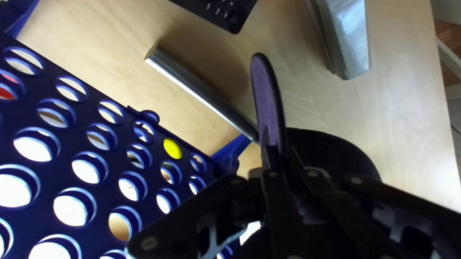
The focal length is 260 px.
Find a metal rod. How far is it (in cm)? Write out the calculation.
Position in the image: (202, 92)
Edges: (200, 101), (211, 87)
Size in the image = sqrt((211 - 200)^2 + (101 - 87)^2) = 18 px
Real size: about 1.9 cm
Depth = focal length * real size / size in the image = 260 * 1.9 / 18 = 27.4 cm
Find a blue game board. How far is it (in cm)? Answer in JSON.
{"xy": [90, 162], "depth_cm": 19.2}
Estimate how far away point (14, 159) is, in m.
0.155
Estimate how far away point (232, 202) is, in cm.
11.1
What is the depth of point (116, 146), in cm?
21.8
